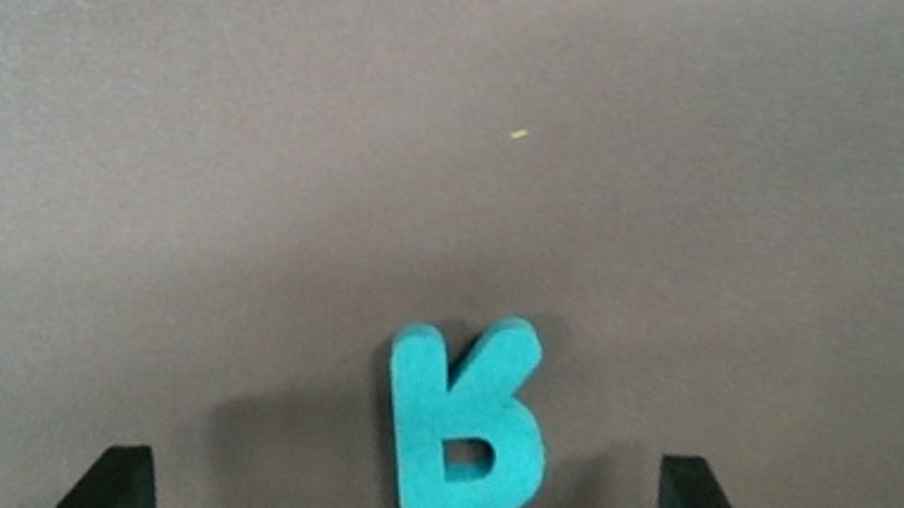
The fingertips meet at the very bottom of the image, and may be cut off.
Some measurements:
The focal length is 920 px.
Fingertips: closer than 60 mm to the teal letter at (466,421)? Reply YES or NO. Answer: YES
